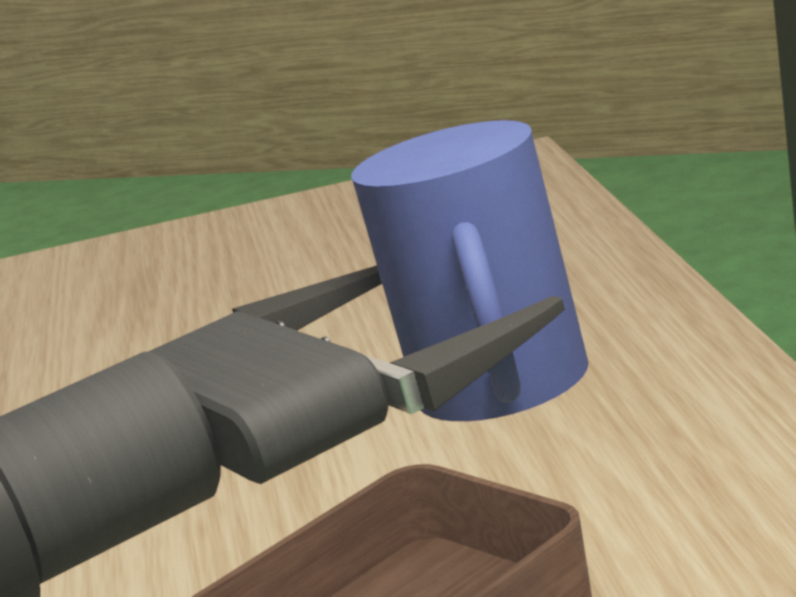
whats closer to the camera point x=618, y=217 or the mug at pixel x=467, y=231
a: the mug at pixel x=467, y=231 b: point x=618, y=217
Answer: a
What distance is point x=542, y=498 from the camera at?
a: 57.8 centimeters b: 34.7 centimeters c: 96.3 centimeters d: 20.9 centimeters
Answer: c
Point x=518, y=54 — depth?
a: 173.7 centimeters b: 374.7 centimeters
Answer: b
